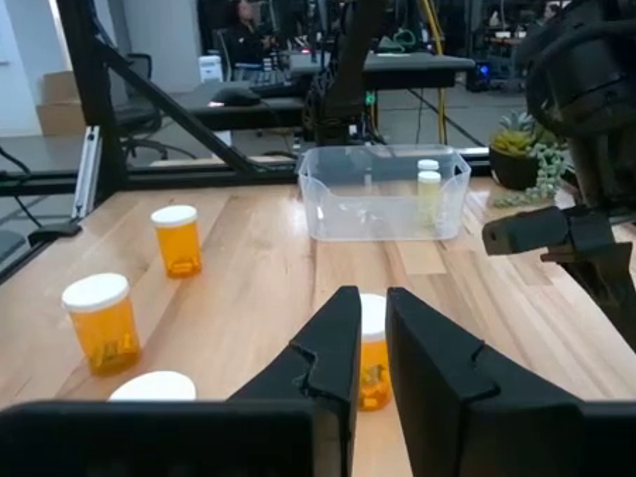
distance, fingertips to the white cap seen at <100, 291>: 29cm
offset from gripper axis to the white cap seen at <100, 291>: left 18cm; down 10cm
